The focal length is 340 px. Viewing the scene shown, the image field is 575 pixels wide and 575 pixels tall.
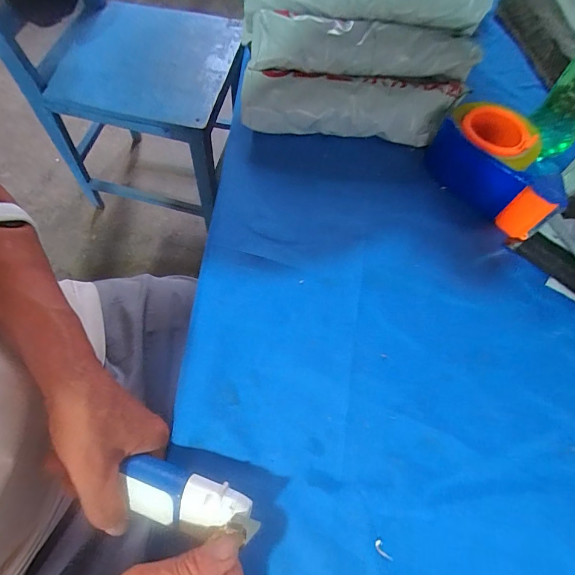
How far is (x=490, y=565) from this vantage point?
253 mm

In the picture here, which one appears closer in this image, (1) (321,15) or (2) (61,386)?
(2) (61,386)

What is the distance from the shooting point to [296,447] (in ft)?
0.918

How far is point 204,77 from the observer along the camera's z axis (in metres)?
0.800

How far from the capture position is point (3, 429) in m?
0.242

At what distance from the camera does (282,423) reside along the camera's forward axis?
0.942 feet

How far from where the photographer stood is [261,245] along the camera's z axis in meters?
0.359

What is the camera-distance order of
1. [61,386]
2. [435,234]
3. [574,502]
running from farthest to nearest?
[435,234] > [574,502] > [61,386]

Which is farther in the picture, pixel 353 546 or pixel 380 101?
pixel 380 101

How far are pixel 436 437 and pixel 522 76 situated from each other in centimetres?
53.3

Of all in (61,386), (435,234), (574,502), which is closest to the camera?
(61,386)

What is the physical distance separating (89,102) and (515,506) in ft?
3.180

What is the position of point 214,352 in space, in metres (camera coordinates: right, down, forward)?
(-0.066, 0.058, 0.305)

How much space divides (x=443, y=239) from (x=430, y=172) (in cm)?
9.0

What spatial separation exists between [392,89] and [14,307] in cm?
42.9

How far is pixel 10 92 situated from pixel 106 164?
23.09 inches

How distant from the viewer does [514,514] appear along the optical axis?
267mm

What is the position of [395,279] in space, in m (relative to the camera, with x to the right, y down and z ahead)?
(0.112, -0.008, 0.351)

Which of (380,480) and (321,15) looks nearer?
(380,480)

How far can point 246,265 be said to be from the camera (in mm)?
349

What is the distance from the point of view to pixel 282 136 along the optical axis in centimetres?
42.1

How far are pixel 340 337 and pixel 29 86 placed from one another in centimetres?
85.9

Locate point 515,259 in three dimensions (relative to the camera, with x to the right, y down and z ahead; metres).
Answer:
(0.249, -0.031, 0.371)
